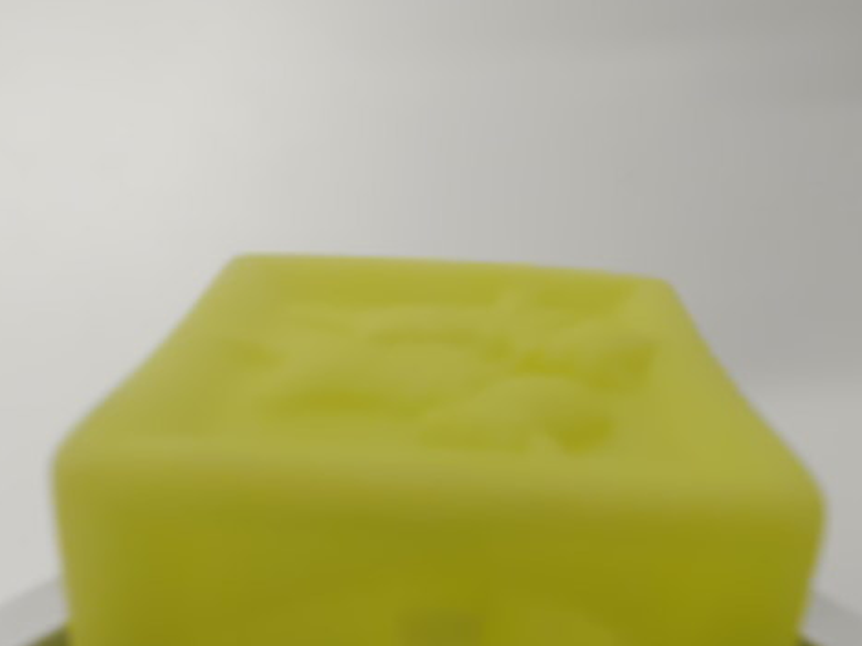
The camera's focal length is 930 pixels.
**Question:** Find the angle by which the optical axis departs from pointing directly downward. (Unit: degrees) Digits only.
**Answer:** 21

